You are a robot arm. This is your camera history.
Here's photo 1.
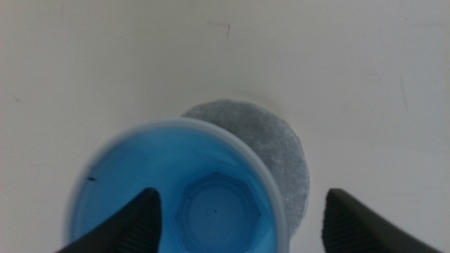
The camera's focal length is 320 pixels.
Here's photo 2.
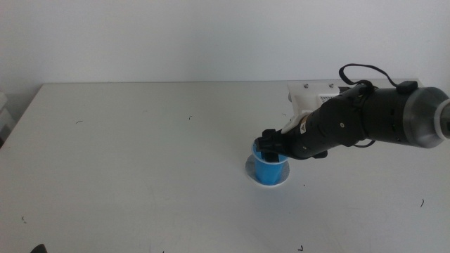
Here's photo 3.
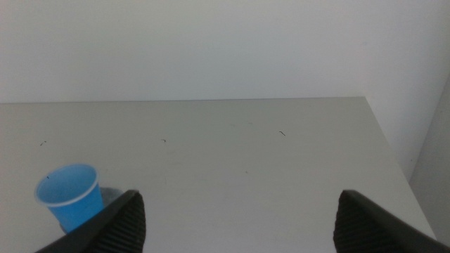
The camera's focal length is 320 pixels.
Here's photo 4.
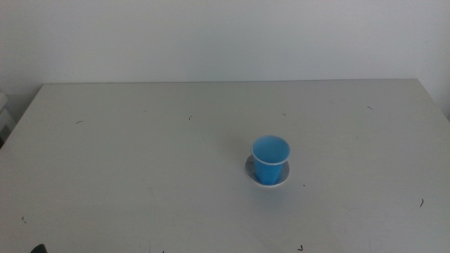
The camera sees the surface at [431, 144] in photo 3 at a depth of 26.5 inches.
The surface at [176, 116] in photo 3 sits 24.5 inches from the camera.
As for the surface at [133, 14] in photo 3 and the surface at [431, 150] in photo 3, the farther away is the surface at [431, 150] in photo 3.
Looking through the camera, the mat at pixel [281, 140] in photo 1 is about 7.2 inches away.
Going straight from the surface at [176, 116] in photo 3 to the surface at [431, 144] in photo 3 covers 21.1 inches.
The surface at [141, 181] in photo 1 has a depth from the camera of 6.6 inches.
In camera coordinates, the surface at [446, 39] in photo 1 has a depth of 6.8 inches.
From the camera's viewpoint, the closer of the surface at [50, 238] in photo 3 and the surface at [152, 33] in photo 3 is the surface at [50, 238] in photo 3.
